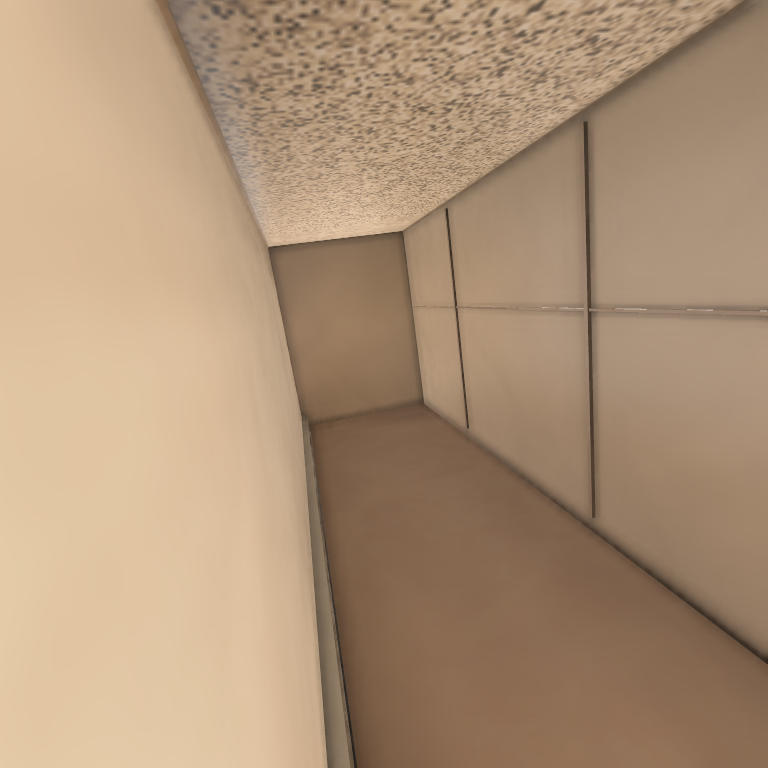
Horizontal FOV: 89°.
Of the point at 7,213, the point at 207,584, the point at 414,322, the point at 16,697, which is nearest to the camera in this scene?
the point at 16,697

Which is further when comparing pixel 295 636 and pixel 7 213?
pixel 295 636

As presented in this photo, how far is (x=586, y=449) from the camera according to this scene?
0.83 metres

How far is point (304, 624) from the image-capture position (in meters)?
0.48

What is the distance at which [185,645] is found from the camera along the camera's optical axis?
14.0 centimetres

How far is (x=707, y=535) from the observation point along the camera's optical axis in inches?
23.36

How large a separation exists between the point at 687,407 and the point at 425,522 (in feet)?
1.96

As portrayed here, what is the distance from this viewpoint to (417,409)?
1849mm

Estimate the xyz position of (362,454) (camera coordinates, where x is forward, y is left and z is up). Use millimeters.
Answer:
(1424, 78, -256)

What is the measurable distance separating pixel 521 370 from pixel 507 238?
332mm

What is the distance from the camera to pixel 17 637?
7.2 centimetres

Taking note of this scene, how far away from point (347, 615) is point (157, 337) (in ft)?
2.31

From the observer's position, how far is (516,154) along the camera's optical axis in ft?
2.83

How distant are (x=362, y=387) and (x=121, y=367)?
5.720ft

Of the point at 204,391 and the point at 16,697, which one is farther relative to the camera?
the point at 204,391

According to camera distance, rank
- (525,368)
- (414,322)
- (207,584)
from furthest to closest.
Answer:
(414,322)
(525,368)
(207,584)

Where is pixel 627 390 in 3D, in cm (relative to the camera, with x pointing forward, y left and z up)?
(69.1, -42.9, -1.1)

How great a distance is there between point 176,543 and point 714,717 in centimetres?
68.3

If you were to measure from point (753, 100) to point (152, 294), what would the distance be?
0.64 meters

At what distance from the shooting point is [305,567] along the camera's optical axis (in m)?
0.64

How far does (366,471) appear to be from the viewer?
128.3 centimetres

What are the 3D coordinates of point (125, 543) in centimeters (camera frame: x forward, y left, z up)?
(11.4, 7.5, -4.6)

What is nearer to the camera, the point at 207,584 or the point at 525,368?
the point at 207,584
